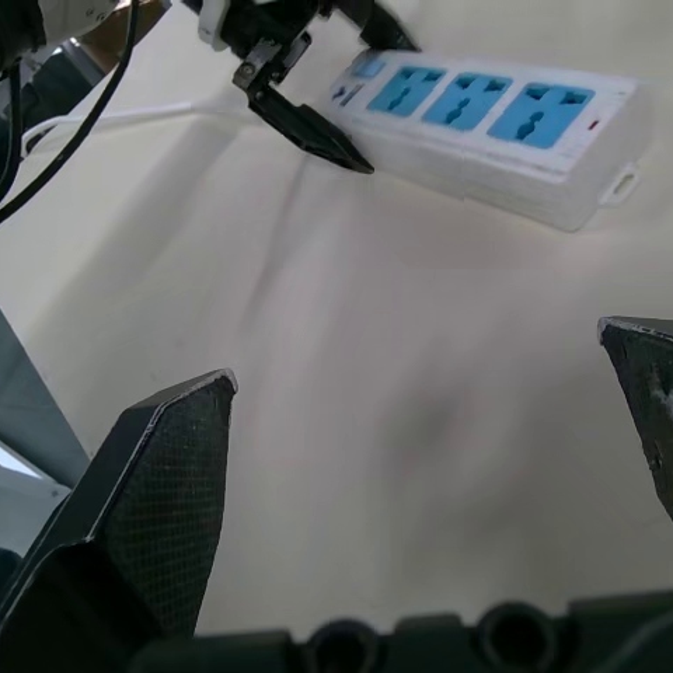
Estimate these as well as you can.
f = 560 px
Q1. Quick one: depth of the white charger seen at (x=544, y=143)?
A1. Close to 0.195 meters.

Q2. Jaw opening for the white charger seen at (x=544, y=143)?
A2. Approximately 0.057 meters.

